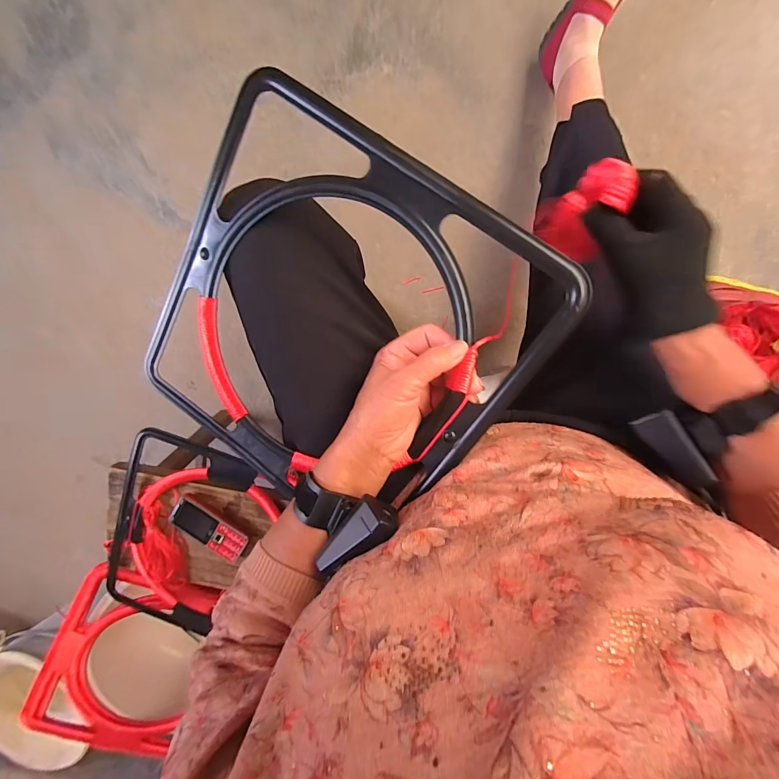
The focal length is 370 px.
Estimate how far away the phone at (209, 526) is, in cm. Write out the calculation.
Edge pixels: (174, 506), (244, 552)
True size across the line of sight ≈ 13.7 cm
Size in the image = √((244 - 174)² + (552 - 506)²) = 84 px
Distance = focal length · true size / size in the image = 370 · 13.7 / 84 = 60.3 cm
